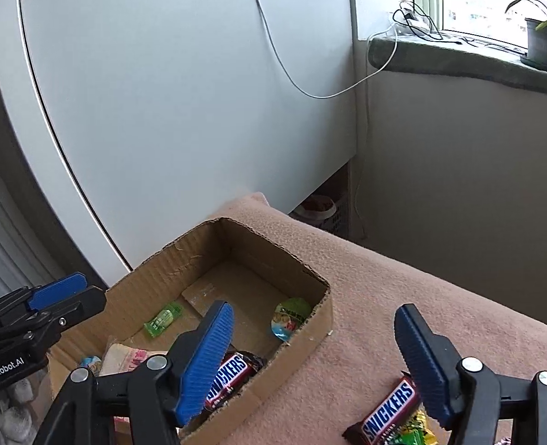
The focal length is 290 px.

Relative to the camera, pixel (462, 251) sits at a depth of 65.7 centimetres.
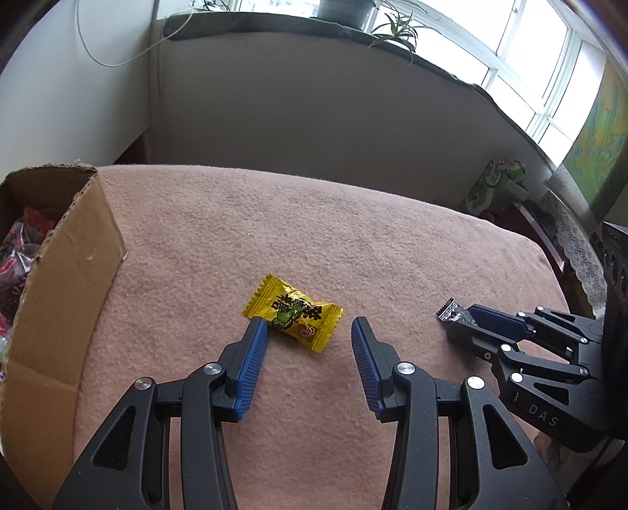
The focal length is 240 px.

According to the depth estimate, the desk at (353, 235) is 18.6 centimetres from the camera.
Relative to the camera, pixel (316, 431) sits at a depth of 9.8 centimetres.
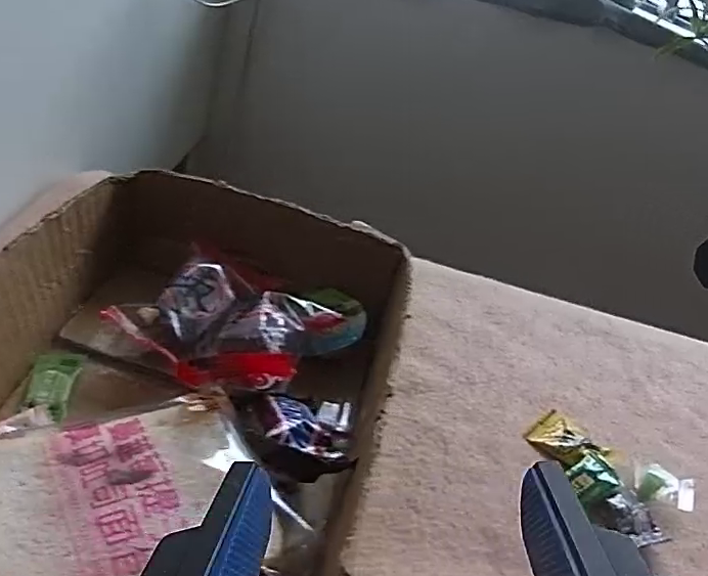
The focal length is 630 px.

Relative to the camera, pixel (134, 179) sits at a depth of 32.6 centimetres.
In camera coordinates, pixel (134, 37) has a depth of 50.6 centimetres.
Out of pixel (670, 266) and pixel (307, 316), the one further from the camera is pixel (670, 266).
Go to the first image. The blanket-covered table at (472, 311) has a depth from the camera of 22.3 centimetres.
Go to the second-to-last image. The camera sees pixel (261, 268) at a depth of 14.8 centimetres.
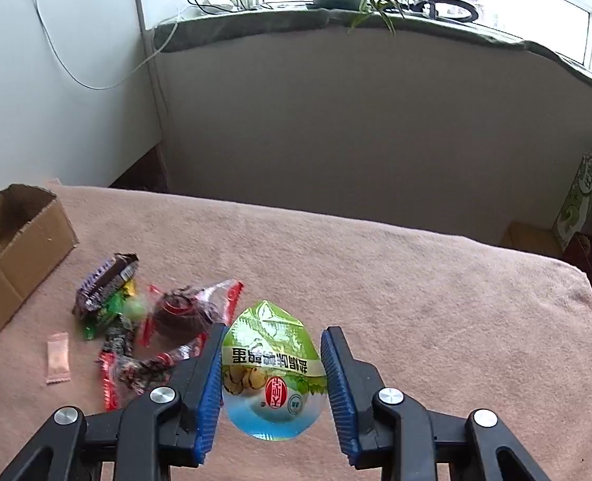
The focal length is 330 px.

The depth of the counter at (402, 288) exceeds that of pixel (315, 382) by 16.1 centimetres.
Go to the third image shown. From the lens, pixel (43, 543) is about 16.9 centimetres away.
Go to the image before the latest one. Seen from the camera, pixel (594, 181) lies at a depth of 82.1 centimetres.
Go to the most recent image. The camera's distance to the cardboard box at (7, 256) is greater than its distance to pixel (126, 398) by 4.2 centimetres.
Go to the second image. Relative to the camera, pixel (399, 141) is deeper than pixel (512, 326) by 47.8 centimetres.
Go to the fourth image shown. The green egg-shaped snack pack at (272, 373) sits 9.6 centimetres from the camera.
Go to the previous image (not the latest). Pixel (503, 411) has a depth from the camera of 32.9 centimetres.
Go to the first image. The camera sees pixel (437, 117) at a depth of 52.8 centimetres.
